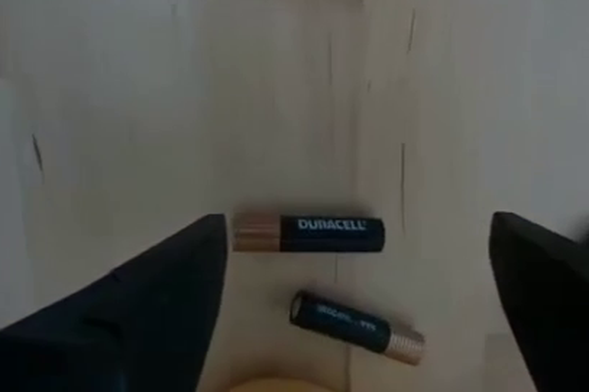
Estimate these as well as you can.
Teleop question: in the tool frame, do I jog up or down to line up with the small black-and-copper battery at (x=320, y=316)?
The gripper should go down.
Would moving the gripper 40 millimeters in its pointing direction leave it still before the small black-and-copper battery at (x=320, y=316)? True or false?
false
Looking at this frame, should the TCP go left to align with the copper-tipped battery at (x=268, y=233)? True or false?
true
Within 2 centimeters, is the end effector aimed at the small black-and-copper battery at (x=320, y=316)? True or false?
false
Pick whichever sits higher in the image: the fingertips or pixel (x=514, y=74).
Pixel (x=514, y=74) is higher in the image.
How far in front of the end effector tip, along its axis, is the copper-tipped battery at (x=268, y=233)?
Around 20 millimeters forward.
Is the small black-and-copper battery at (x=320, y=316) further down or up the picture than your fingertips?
In the picture, the small black-and-copper battery at (x=320, y=316) appears further down.
